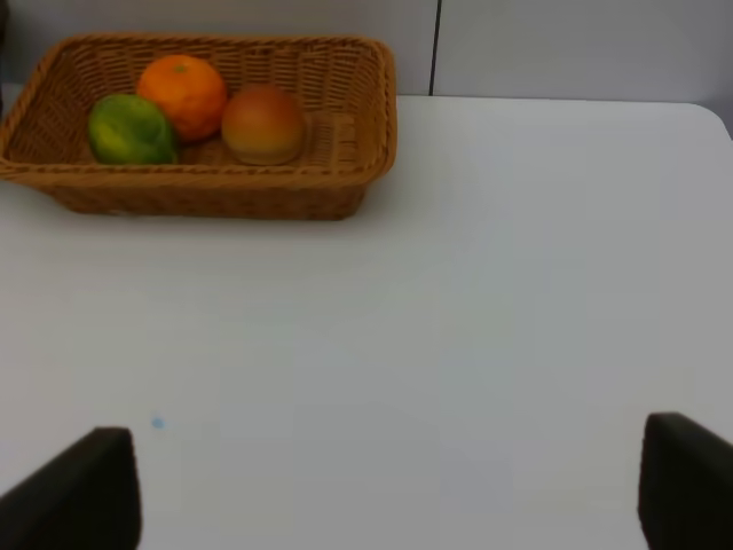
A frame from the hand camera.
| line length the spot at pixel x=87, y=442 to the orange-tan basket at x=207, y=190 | 16 in |
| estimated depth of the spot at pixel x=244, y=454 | 16 in |
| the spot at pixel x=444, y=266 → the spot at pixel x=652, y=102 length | 12 in |
